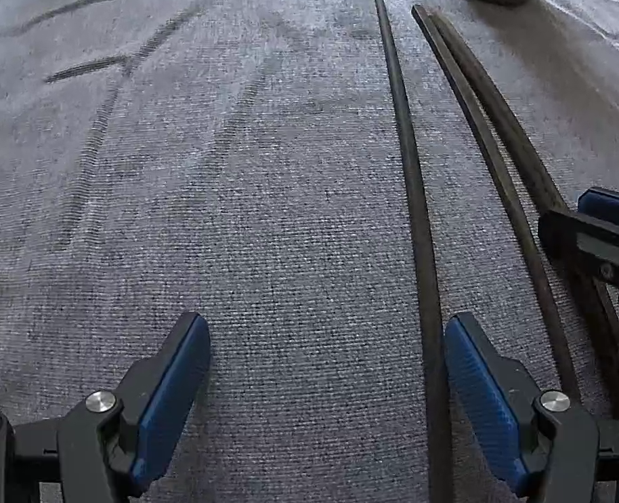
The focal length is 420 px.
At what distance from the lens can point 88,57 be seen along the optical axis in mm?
176

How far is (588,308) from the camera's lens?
132 millimetres

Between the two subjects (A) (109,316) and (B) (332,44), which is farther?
(B) (332,44)

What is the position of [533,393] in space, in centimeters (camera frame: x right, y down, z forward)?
(4.9, 3.2, 7.9)

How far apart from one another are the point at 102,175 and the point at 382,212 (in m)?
0.109

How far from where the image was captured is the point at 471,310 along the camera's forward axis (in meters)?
0.133

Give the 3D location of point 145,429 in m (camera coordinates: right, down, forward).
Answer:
(-0.032, 0.036, 0.073)

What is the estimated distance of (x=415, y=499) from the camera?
0.109 metres

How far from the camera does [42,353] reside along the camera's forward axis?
12.2 cm

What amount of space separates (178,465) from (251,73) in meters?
0.156

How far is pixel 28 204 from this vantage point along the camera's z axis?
14.3cm

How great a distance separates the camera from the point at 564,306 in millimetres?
133

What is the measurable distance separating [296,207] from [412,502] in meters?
0.106

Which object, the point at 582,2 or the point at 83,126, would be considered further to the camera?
the point at 582,2

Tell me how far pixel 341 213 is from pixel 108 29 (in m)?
0.167

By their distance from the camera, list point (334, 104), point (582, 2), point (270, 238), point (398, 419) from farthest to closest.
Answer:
point (582, 2) → point (334, 104) → point (270, 238) → point (398, 419)

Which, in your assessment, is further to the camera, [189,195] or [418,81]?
[418,81]

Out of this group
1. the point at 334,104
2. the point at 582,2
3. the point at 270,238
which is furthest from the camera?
the point at 582,2

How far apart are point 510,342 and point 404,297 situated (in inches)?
1.60

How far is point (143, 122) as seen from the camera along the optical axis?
0.159 metres

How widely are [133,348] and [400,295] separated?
89 millimetres

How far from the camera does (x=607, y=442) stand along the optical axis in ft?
0.209

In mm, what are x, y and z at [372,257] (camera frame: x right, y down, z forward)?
(21, 2, 140)
